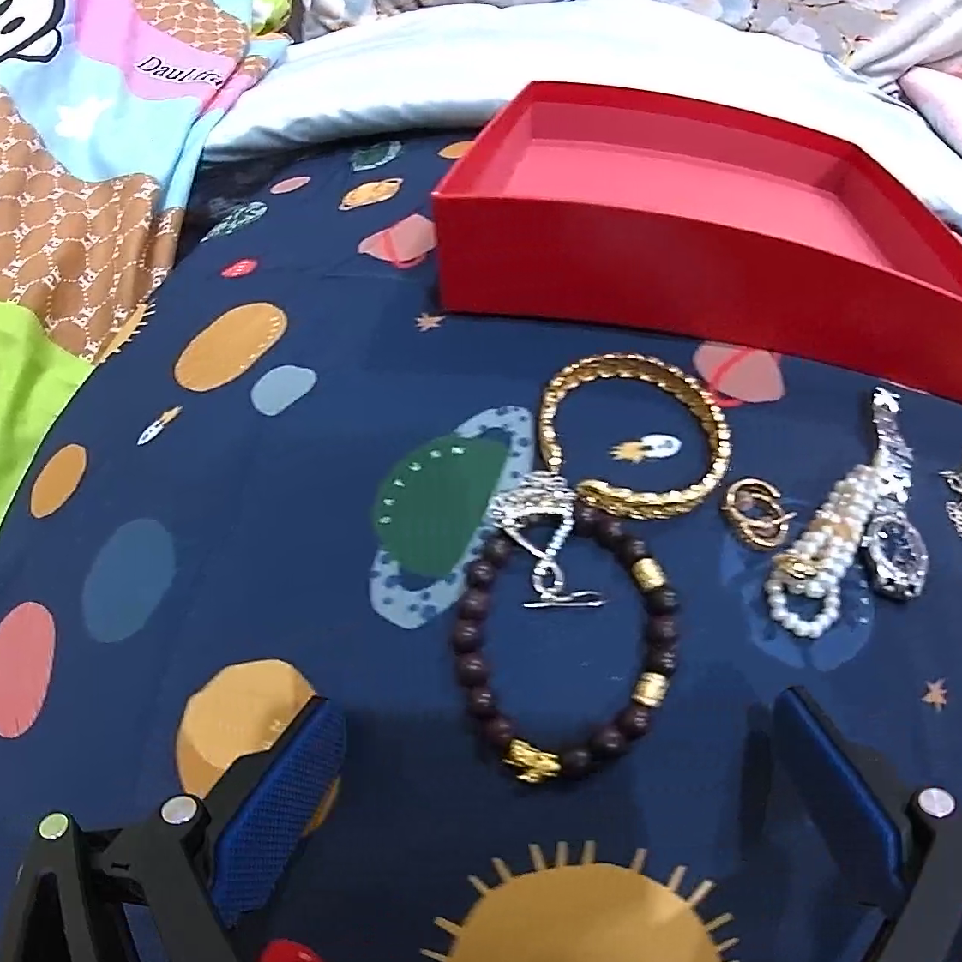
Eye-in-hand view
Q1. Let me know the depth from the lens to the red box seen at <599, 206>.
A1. Looks like 139 millimetres.

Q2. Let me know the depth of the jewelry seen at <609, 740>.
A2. Looks like 111 millimetres.

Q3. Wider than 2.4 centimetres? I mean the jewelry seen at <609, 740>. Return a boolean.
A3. True

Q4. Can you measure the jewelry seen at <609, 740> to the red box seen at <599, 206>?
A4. approx 150 millimetres

